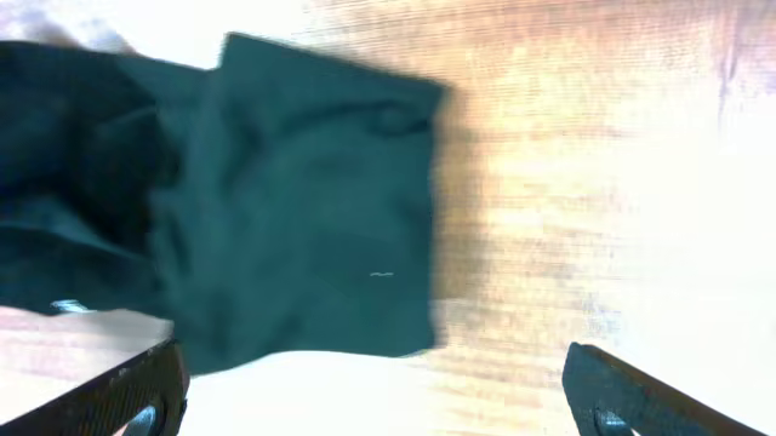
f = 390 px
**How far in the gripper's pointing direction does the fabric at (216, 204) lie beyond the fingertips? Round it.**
approx. 15 centimetres

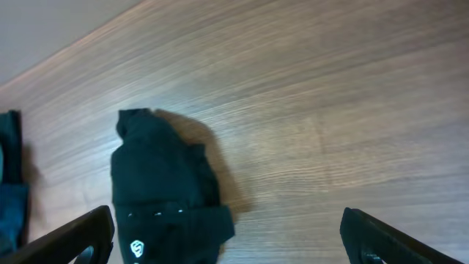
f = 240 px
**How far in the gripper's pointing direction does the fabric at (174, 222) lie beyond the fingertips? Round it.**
approx. 16 centimetres

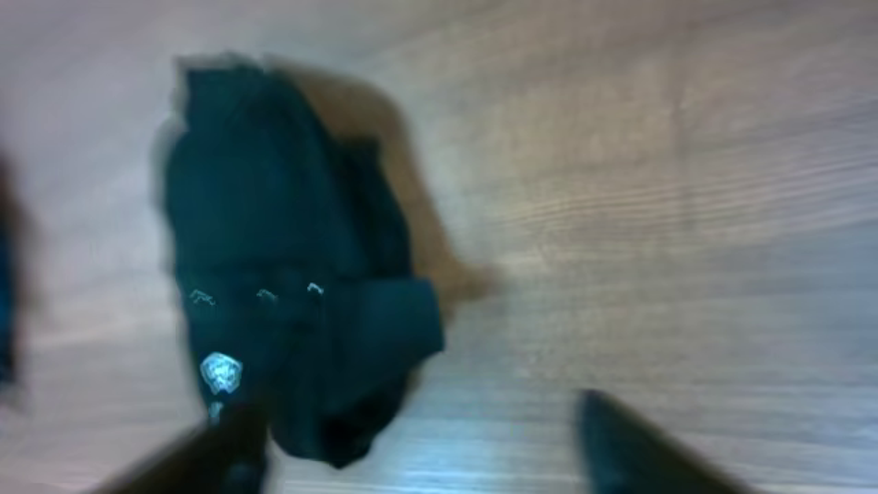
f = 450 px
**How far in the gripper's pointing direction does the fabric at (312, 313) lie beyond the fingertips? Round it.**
approx. 13 centimetres

